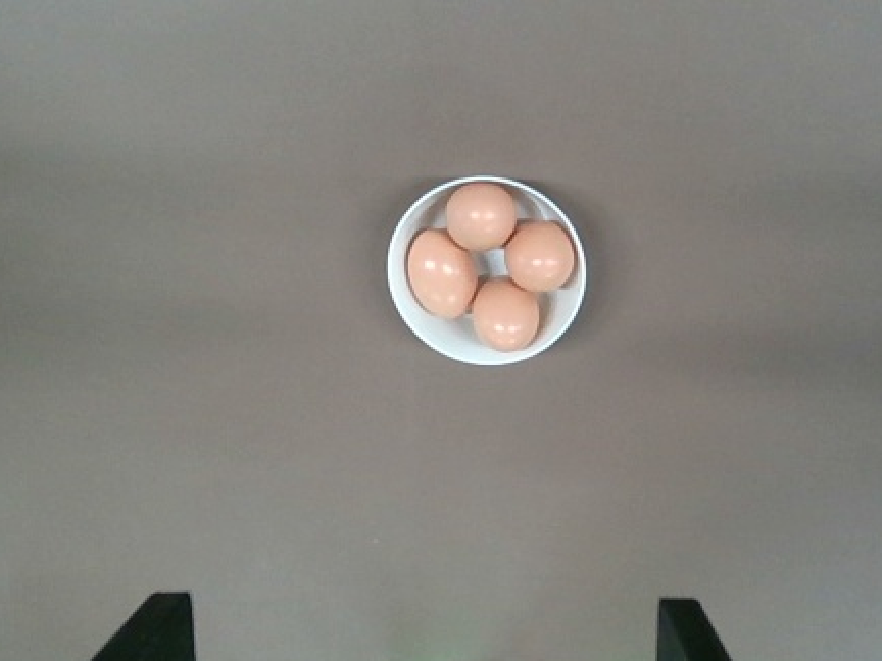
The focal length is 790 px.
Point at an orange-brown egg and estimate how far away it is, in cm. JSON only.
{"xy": [442, 268], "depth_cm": 48.1}
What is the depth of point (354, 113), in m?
0.49
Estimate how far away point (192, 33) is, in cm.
48.0
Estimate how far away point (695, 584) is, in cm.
60.3
